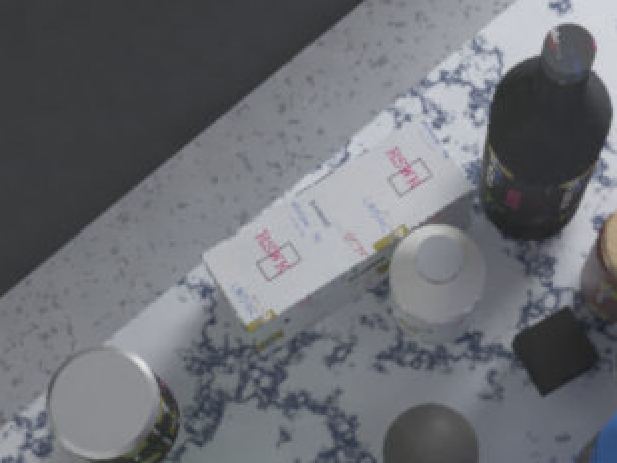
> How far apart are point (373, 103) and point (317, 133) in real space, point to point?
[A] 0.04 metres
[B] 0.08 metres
[B]
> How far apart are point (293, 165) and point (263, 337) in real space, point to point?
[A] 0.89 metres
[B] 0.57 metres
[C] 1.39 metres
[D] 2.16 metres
[A]
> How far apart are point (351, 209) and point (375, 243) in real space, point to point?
0.03 metres
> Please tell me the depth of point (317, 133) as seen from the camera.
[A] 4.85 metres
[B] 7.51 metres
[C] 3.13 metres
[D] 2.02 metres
[D]
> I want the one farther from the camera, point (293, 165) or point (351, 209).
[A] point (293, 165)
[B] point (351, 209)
[A]
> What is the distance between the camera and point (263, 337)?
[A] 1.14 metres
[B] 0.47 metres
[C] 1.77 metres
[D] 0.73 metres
[A]
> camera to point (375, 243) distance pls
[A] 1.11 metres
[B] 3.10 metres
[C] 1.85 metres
[A]
